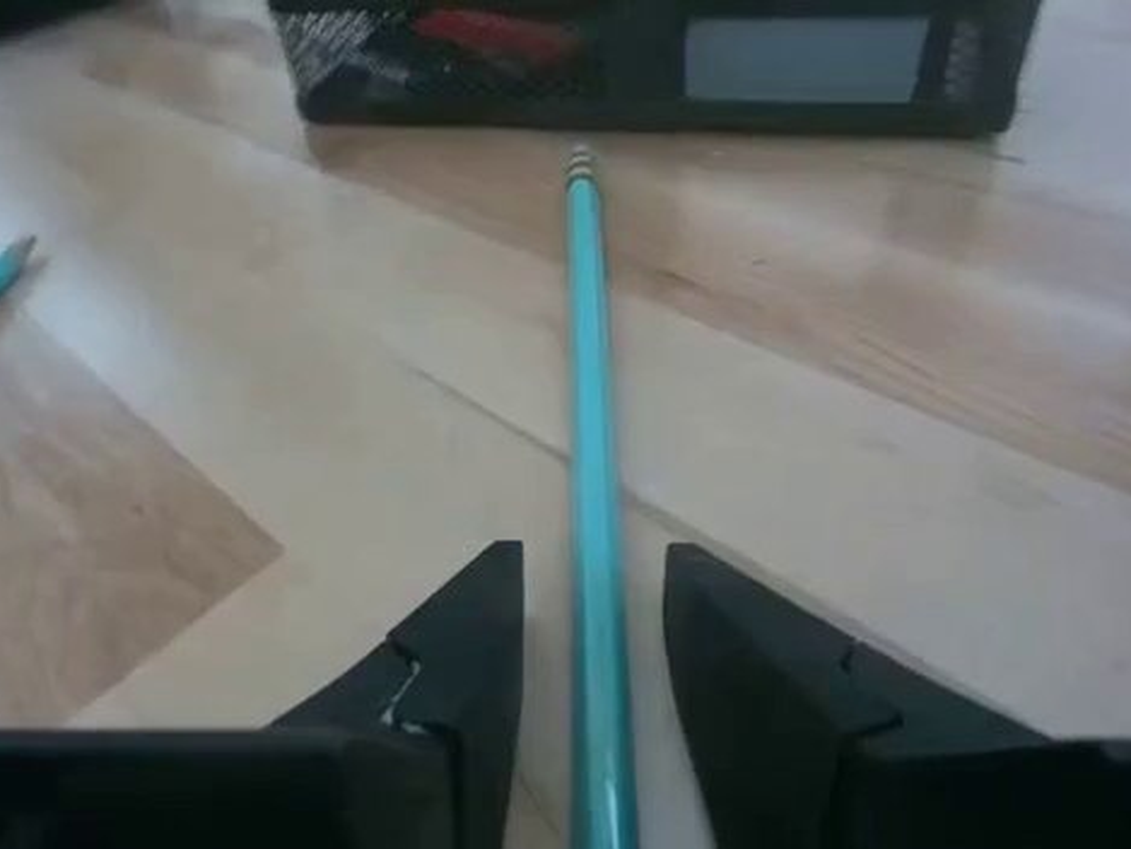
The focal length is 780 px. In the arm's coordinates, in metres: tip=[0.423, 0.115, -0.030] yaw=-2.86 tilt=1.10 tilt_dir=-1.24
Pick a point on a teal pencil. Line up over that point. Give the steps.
Teal pencil: pixel (587, 389)
Going straight down, the gripper lands at: (600, 571)
Gap right in the image ≈ 0.000 m
Gap up in the image ≈ 0.026 m
Image right, in the arm's axes = (cos(yaw), sin(yaw)) = (cos(-2.86), sin(-2.86)) = (-0.961, -0.278)
Image up, in the arm's axes = (-sin(yaw), cos(yaw)) = (0.278, -0.961)
Move = gap right · image right + gap up · image up = 0.000 · (-0.961, -0.278) + 0.026 · (0.278, -0.961) = (0.007, -0.025) m
Goal = tip + move = (0.423, 0.115) + (0.007, -0.025) = (0.430, 0.090) m
Length of the move = √(0.007² + (-0.025)²) = 0.026 m
Lined up to begin with (within 0.02 m)? 0.026 ≥ 0.02, so no
